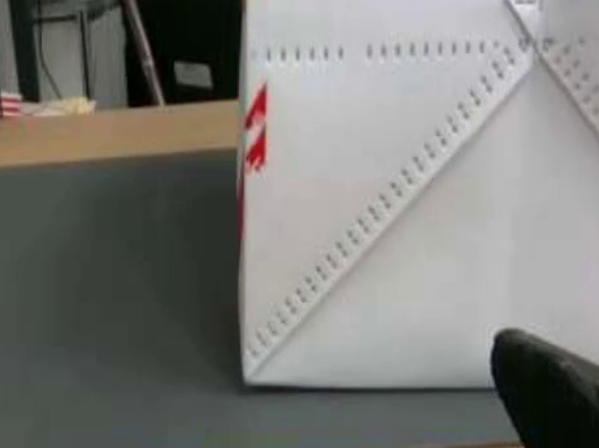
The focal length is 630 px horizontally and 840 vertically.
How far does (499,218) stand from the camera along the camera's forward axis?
24.7cm

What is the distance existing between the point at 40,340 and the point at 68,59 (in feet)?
5.23

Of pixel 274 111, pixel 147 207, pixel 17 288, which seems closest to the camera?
pixel 274 111

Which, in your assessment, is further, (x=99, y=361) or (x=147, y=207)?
(x=147, y=207)

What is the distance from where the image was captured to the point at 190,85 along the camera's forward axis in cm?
255.3

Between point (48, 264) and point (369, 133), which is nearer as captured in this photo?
point (369, 133)

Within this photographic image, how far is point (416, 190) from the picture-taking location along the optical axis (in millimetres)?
240

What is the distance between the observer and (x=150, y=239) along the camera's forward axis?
0.40 meters

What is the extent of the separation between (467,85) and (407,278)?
2.15 inches

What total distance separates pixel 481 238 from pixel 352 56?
0.07 m

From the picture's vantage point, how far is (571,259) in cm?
25.3

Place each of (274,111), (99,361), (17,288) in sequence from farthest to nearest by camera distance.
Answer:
(17,288), (99,361), (274,111)

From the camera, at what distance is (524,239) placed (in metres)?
0.25

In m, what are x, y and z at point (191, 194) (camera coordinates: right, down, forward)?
(-0.083, -0.017, 0.485)

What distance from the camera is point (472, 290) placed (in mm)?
252

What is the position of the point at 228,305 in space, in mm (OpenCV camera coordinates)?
(-37, 32, 324)

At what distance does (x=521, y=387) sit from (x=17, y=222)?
0.39 m

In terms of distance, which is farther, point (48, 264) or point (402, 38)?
point (48, 264)

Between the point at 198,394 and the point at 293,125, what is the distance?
0.09 m

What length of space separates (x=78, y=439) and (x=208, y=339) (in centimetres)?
8.1

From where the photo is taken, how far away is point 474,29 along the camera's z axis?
0.23 m

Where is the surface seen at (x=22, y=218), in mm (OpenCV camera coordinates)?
(-203, -4, 441)

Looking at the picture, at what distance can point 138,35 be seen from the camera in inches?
100.64
